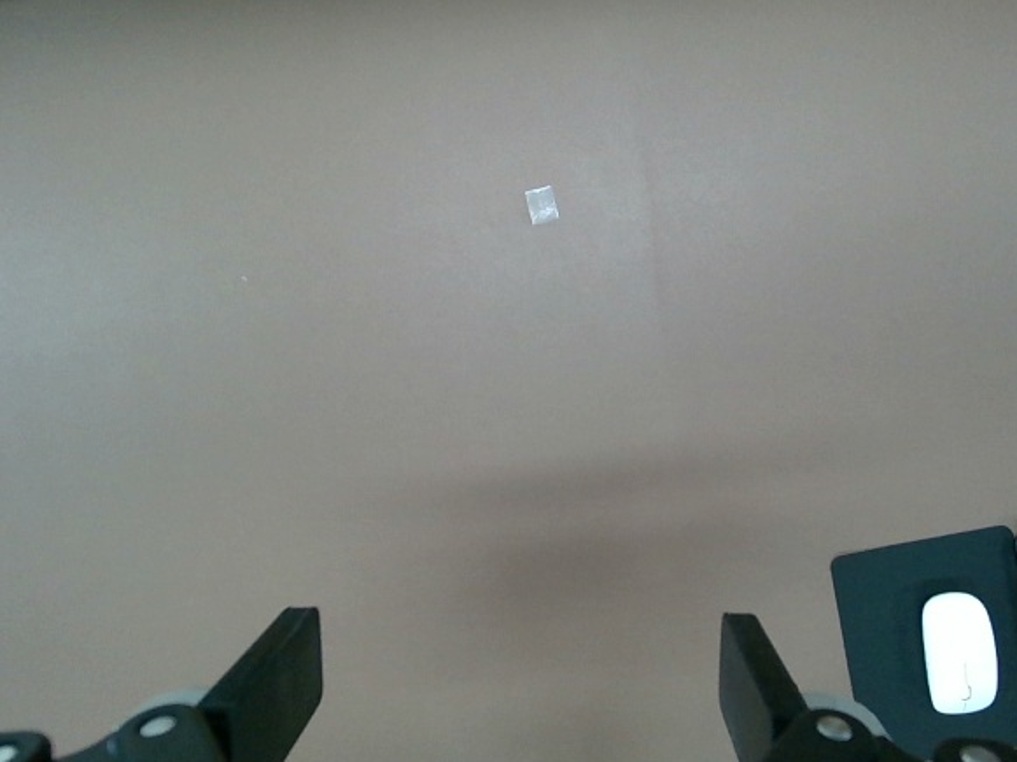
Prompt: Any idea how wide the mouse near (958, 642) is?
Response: 0.061 m.

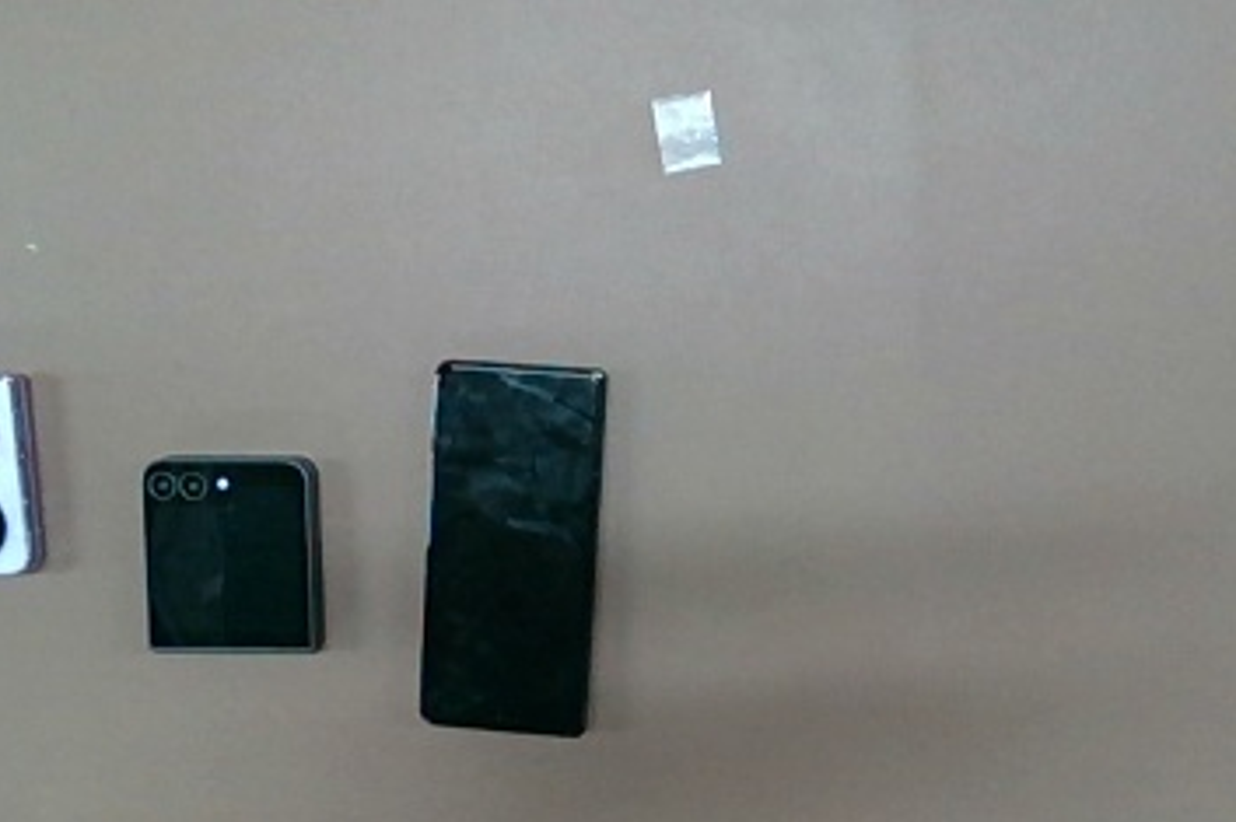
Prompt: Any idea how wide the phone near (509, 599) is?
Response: 0.070 m.

